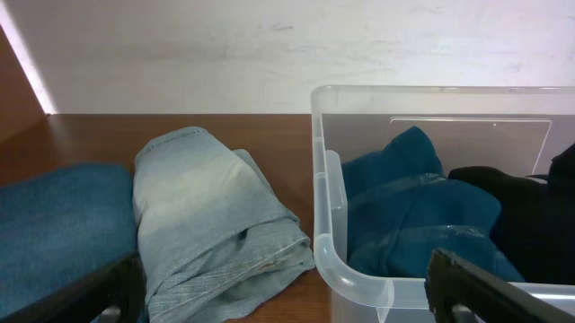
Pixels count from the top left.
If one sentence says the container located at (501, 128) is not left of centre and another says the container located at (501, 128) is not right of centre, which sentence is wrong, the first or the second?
the second

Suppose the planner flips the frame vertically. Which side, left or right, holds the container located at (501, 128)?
right

